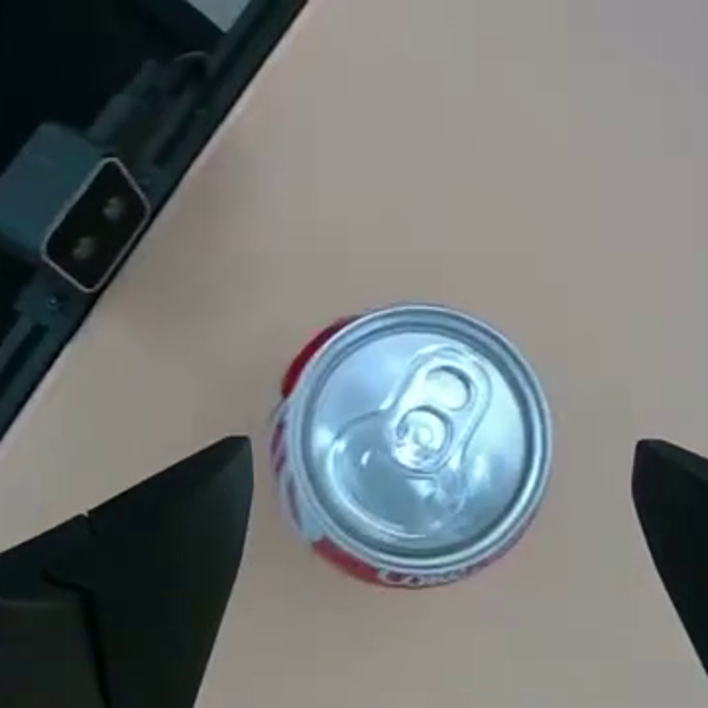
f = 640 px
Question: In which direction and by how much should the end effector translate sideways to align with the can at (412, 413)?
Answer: left by 5 mm

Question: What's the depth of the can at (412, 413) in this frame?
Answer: 128 mm

